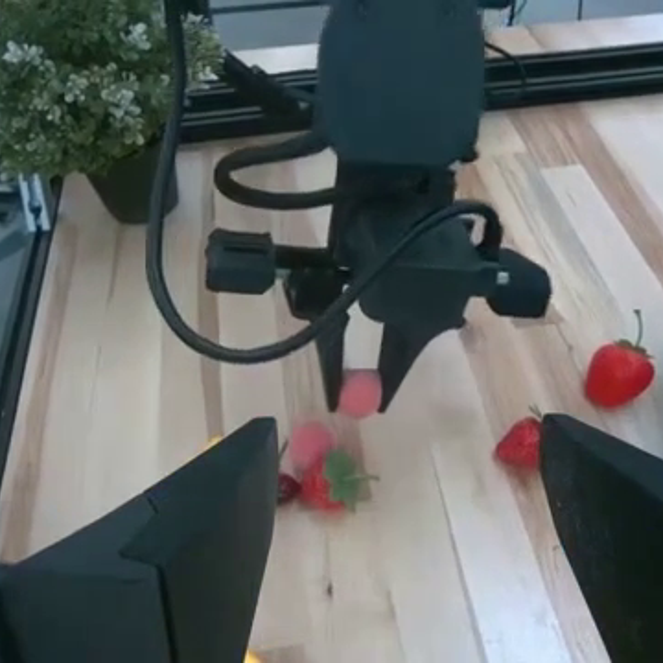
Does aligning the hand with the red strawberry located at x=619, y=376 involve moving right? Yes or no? Yes.
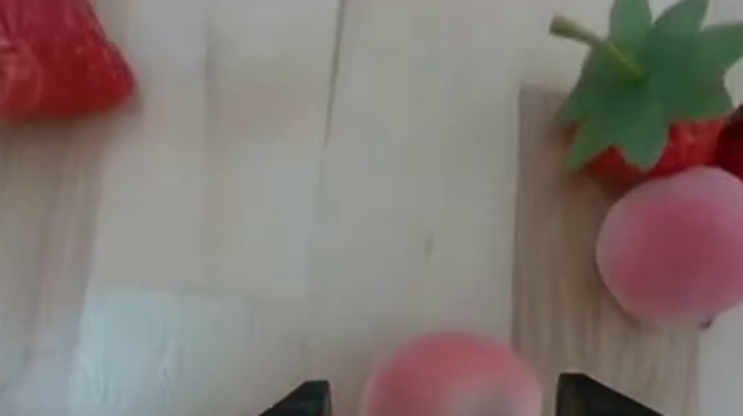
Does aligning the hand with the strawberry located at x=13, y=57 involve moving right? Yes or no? No.
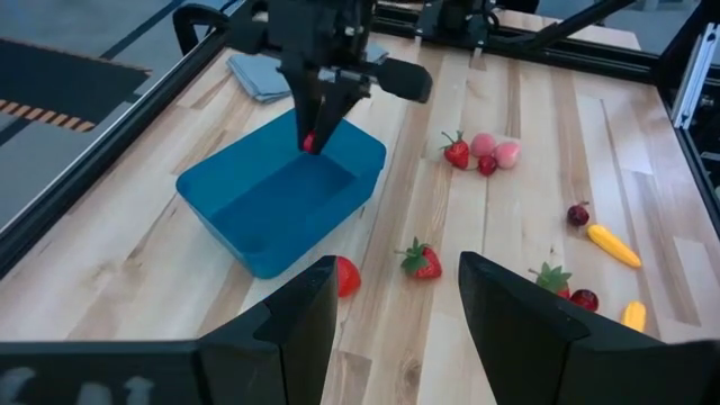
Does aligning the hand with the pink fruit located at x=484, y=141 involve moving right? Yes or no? Yes.
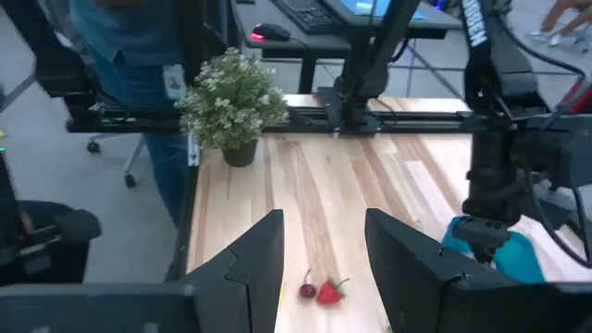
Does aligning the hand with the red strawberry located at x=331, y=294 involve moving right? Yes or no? Yes.
